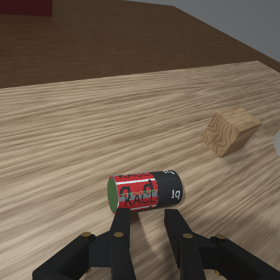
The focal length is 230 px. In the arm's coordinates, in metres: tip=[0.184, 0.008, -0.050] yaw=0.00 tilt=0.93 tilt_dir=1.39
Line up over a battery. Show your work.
Battery: pixel (144, 190)
Where the gripper would land if it went straight down: (139, 230)
Error right in the picture: about -0.003 m
Error up in the picture: about 0.016 m
Picture right, in the arm's axes = (cos(yaw), sin(yaw)) = (cos(0.00), sin(0.00)) = (1.000, 0.000)
Picture up, in the arm's axes = (-sin(yaw), cos(yaw)) = (0.000, 1.000)
Move = error right * picture right + error up * picture up = -0.003 * (1.000, 0.000) + 0.016 * (0.000, 1.000) = (-0.003, 0.016) m
Goal = tip + move = (0.184, 0.008) + (-0.003, 0.016) = (0.181, 0.024) m
Length of the move = sqrt((-0.003)^2 + 0.016^2) = 0.016 m
Lined up to begin with (within 0.02 m)? 0.016 < 0.02, so yes
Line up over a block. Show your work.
Block: pixel (229, 130)
Where the gripper would land if it went straight down: (139, 230)
Error right in the picture: about 0.084 m
Error up in the picture: about 0.096 m
Picture right, in the arm's axes = (cos(yaw), sin(yaw)) = (cos(0.00), sin(0.00)) = (1.000, 0.000)
Picture up, in the arm's axes = (-sin(yaw), cos(yaw)) = (0.000, 1.000)
Move = error right * picture right + error up * picture up = 0.084 * (1.000, 0.000) + 0.096 * (0.000, 1.000) = (0.084, 0.096) m
Goal = tip + move = (0.184, 0.008) + (0.084, 0.096) = (0.268, 0.104) m
Length of the move = sqrt(0.084^2 + 0.096^2) = 0.128 m
Lined up to begin with (within 0.02 m)? 0.128 >= 0.02, so no
